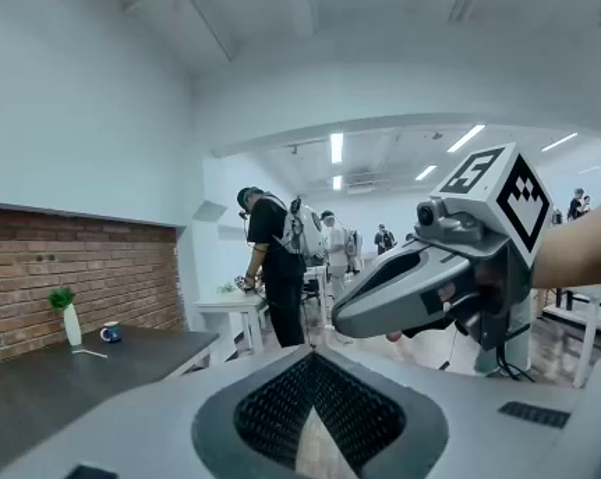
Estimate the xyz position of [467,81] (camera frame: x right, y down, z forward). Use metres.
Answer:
(1.589, -1.555, 1.400)

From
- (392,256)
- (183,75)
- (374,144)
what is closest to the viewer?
(392,256)

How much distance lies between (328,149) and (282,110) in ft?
7.69

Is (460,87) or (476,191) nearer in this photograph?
(476,191)

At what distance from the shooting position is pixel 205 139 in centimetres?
184.0

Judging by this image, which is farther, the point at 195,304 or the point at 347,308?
the point at 195,304

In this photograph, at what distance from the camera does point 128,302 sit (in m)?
1.21

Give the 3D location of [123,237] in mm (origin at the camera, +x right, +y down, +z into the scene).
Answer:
(-1245, -20, 1246)

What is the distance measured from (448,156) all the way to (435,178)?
779mm

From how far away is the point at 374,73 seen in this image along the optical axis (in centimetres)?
155.0

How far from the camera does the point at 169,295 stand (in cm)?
160.3

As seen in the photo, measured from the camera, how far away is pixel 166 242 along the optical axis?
65.78 inches

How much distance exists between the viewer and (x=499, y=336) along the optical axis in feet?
0.41

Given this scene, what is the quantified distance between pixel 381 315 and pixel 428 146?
4.71m

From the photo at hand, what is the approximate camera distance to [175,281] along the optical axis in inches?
67.15

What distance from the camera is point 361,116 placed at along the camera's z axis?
1.58m

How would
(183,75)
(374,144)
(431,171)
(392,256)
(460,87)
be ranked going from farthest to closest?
(431,171) > (374,144) > (183,75) > (460,87) > (392,256)

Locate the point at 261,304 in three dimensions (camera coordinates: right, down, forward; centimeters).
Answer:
(-30.6, 50.2, 158.0)

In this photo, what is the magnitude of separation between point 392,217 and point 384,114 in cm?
349.2

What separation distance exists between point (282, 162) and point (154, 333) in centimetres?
390.2

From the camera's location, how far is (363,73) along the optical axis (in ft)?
5.14

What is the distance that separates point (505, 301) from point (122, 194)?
1.69 meters

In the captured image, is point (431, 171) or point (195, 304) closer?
point (195, 304)
